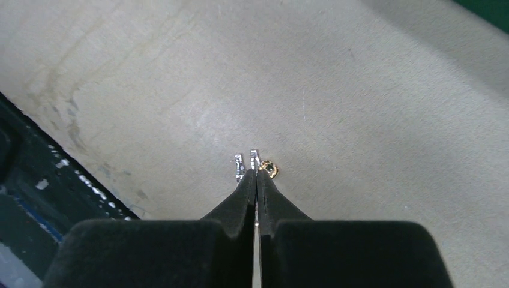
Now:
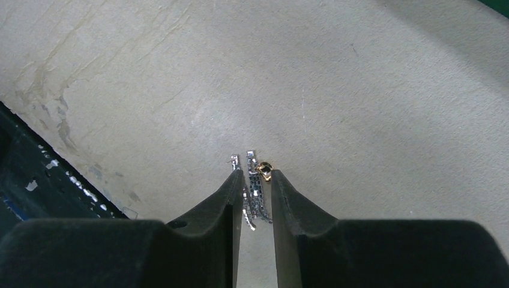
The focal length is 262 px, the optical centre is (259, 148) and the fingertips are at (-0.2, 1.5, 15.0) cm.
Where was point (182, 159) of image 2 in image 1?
[188, 158]
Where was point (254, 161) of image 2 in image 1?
[257, 159]
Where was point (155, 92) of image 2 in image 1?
[162, 94]
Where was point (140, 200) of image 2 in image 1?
[147, 197]
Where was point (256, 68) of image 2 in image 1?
[259, 71]
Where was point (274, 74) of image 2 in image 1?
[276, 77]
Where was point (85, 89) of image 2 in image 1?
[95, 92]
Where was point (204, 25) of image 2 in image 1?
[210, 31]
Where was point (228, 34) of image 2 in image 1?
[232, 39]
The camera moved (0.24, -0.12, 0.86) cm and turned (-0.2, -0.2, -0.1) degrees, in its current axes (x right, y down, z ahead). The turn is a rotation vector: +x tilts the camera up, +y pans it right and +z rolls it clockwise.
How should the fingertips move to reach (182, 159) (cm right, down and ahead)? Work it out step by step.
Match in image 1: (188, 158)
Lens distortion: small
Corrected for the turn = (188, 158) rotated by (0.2, 0.2, 0.1) degrees = (189, 157)
Disparity in x = 189 − 182 = 7 px, too small to triangulate
Depth by eye ≈ 17.4 cm
Right of the camera = (x − centre x) × depth ÷ focal length = (182 − 259) × 17.4 ÷ 262 = -5.1 cm
Down from the camera = (y − centre y) × depth ÷ focal length = (159 − 148) × 17.4 ÷ 262 = 0.7 cm
From the fingertips = (right, down, depth) − fingertips = (-5.1, 0.7, 17.4) − (-0.2, 1.5, 15.0) = (-4.9, -0.8, 2.4) cm
Between the fingers? no
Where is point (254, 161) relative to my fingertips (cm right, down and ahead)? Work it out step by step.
Match in image 1: (257, 159)
Lens distortion: small
Corrected for the turn = (257, 159) rotated by (0.2, 0.2, 0.1) degrees = (258, 158)
Disparity in x = 258 − 254 = 4 px, too small to triangulate
Depth by eye ≈ 16.1 cm
Right of the camera = (x − centre x) × depth ÷ focal length = (254 − 259) × 16.1 ÷ 262 = -0.3 cm
Down from the camera = (y − centre y) × depth ÷ focal length = (161 − 148) × 16.1 ÷ 262 = 0.8 cm
From the fingertips = (right, down, depth) − fingertips = (-0.3, 0.8, 16.1) − (-0.2, 1.5, 15.0) = (-0.1, -0.7, 1.1) cm
Between the fingers? maybe
